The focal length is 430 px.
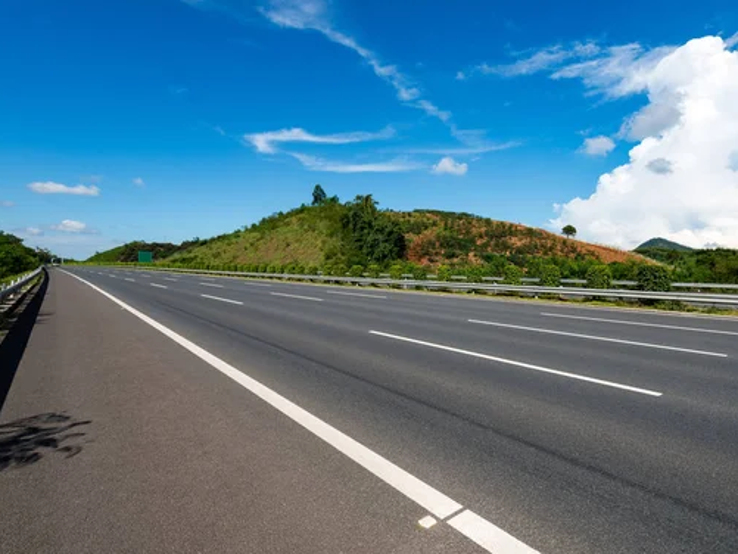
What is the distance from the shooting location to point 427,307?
50.3 ft

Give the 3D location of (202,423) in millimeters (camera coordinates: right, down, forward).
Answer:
(-1632, 1447, 4349)

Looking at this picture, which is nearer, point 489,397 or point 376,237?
point 489,397

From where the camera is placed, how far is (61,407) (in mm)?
4937

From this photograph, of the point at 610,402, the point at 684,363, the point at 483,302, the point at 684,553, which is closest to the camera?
the point at 684,553

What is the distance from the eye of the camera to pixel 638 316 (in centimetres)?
1288

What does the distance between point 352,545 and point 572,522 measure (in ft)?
4.30

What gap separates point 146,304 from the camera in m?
16.2

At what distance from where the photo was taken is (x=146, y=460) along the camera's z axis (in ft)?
11.7

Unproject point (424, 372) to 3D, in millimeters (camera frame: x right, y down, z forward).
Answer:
(806, 1354, 6105)

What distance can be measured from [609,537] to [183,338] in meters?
8.60

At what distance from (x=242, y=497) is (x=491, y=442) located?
6.72 ft

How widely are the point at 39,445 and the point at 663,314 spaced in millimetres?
15618

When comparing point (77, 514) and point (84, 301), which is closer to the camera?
point (77, 514)

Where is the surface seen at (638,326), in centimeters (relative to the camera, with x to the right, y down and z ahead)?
(683, 125, 1057)

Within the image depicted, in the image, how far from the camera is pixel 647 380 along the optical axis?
5495mm

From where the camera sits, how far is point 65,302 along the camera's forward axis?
1741 centimetres

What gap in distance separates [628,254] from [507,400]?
2402 inches

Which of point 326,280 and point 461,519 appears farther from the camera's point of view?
point 326,280

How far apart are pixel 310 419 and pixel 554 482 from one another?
7.65ft

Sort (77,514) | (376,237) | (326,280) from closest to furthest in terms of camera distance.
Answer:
1. (77,514)
2. (326,280)
3. (376,237)

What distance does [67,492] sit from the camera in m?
3.09

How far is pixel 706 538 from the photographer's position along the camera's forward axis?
2342 mm
